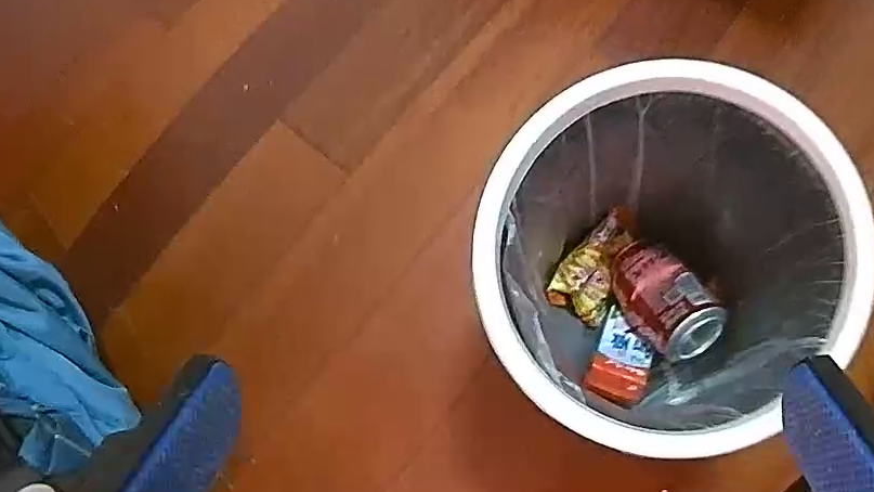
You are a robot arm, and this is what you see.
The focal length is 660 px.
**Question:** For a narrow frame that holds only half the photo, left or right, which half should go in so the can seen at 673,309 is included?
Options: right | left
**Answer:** right

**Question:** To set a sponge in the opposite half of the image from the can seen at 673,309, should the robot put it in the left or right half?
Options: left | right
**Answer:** left

